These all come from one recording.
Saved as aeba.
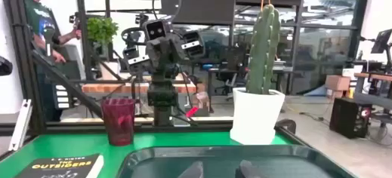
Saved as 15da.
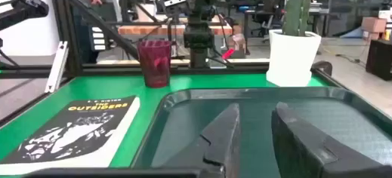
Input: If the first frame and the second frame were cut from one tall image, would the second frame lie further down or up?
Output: down
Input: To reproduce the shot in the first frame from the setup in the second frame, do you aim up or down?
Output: up
